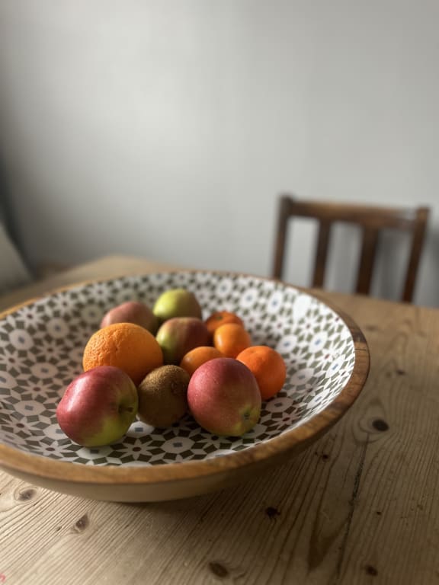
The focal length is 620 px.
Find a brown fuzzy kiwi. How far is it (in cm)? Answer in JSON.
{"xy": [163, 396], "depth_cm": 61.6}
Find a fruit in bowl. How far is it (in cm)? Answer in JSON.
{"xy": [98, 407], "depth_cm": 57.5}
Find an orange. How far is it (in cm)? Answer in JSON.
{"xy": [123, 350], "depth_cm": 65.1}
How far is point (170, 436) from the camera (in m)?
0.625
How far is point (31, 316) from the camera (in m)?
0.798
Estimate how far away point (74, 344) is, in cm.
82.0
